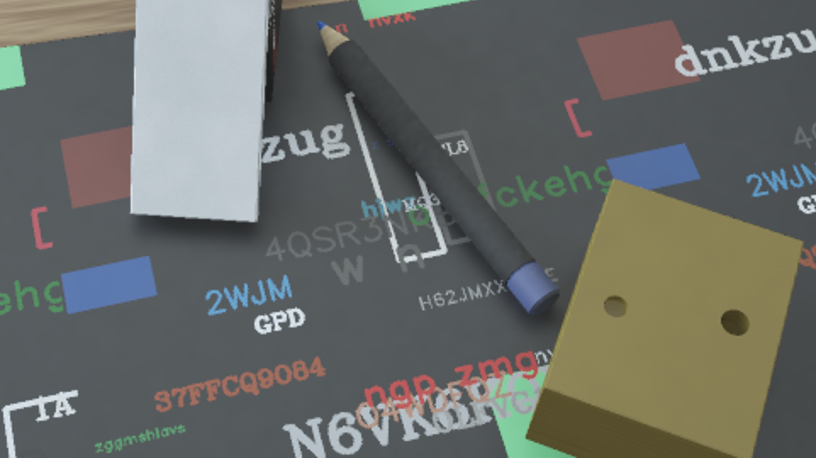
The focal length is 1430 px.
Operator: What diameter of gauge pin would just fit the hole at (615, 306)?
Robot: 8 mm
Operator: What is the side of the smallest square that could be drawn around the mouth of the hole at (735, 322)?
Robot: 9 mm
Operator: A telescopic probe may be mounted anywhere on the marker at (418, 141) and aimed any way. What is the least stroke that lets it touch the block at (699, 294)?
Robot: 4 mm
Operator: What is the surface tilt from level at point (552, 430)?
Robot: 90°
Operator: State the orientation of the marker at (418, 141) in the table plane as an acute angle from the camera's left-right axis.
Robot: 55°
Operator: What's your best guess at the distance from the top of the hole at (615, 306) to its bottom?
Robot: 3 mm
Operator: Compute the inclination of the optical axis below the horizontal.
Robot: 61°
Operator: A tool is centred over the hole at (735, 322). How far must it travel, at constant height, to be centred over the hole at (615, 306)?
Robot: 38 mm
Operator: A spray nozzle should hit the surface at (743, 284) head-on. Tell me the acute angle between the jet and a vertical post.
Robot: 0°
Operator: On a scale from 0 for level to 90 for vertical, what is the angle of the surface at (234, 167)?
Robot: 45°
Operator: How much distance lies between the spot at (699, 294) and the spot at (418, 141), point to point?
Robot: 119 mm
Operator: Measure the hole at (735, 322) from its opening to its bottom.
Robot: 8 mm
